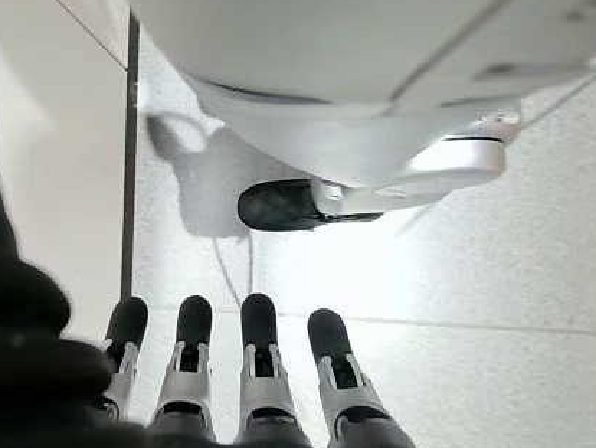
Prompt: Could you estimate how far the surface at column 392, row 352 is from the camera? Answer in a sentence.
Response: The surface at column 392, row 352 has a depth from the camera of 592 mm.

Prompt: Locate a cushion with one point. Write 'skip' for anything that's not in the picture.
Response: skip

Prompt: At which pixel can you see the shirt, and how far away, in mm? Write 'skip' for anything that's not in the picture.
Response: skip

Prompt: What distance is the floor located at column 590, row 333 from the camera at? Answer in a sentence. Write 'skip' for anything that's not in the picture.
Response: In camera coordinates, the floor located at column 590, row 333 has a depth of 611 mm.

